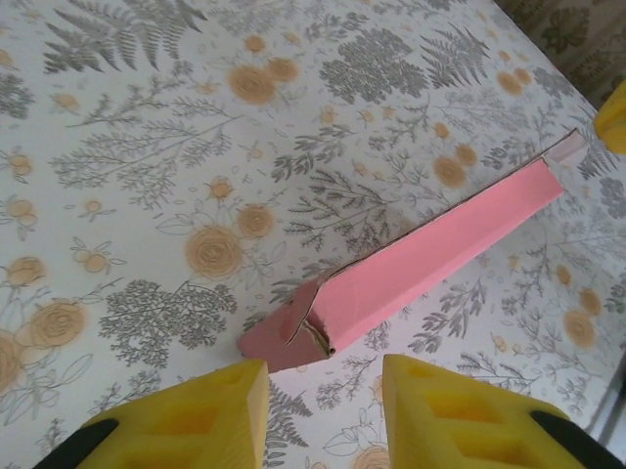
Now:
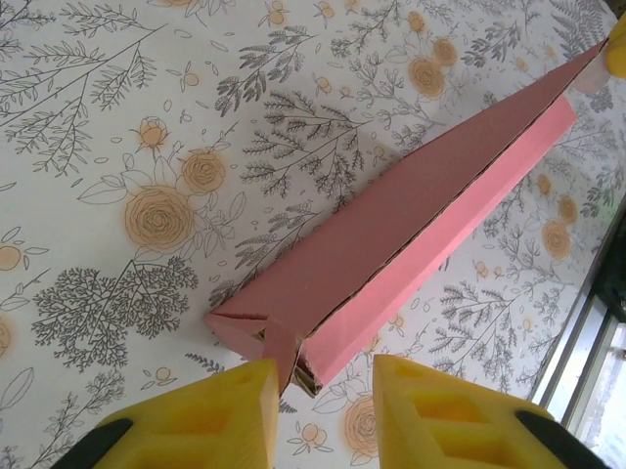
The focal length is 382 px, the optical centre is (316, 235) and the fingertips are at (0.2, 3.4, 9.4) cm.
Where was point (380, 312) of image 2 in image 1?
[393, 299]
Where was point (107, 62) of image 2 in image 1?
[197, 135]
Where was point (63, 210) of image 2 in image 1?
[143, 234]
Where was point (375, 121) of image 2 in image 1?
[401, 201]
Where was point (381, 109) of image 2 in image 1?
[408, 193]
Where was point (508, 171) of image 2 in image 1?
[501, 216]
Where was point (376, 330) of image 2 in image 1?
[387, 315]
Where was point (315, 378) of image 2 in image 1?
[330, 342]
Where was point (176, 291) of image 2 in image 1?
[217, 313]
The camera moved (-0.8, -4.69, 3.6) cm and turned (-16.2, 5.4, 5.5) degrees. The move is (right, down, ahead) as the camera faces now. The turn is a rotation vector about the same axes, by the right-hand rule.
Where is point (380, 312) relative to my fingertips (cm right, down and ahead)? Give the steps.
In image 1: (393, 299)
Lens distortion: small
Without the rotation = (393, 299) rotated by (16.2, -5.4, -5.5) degrees = (356, 184)
Shift in y = 184 − 312 = -128 px
Pixels from centre = 184 − 235 = -51 px
Depth = (focal length × move down − pixels from centre × move ahead) / shift = (382 × (-4.69) − (-51) × 3.6) / (-128) = (-1791.58 − (-183.6)) / (-128) = -1607.98 / (-128) = 12.6 cm
Right of the camera = (x − centre x) × depth / focal length = (380 − 316) × 12.6 / 382 = 2.1 cm
Down from the camera = (y − centre y) × depth / focal length = (312 − 235) × 12.6 / 382 = 2.5 cm
Offset = (right, down, depth) − fingertips = (2.1, 2.5, 12.6) − (0.2, 3.4, 9.4) = (1.9, -0.9, 3.2) cm
Between the fingers? no
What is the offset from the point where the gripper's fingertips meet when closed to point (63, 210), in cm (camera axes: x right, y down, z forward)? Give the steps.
In image 1: (143, 234)
Lens distortion: small
Without the rotation = (143, 234) rotated by (16.2, -5.4, -5.5) degrees = (85, 141)
Shift in y = 141 − 210 = -69 px
Pixels from centre = 141 − 235 = -94 px
Depth = (focal length × move down − pixels from centre × move ahead) / shift = (382 × (-4.69) − (-94) × 3.6) / (-69) = (-1791.58 − (-338.4)) / (-69) = -1453.18 / (-69) = 21.1 cm
Right of the camera ≈ -14.2 cm
Down from the camera ≈ -1.4 cm
Offset = (right, down, depth) − fingertips = (-14.2, -1.4, 21.1) − (0.2, 3.4, 9.4) = (-14.4, -4.8, 11.7) cm
Between the fingers? no
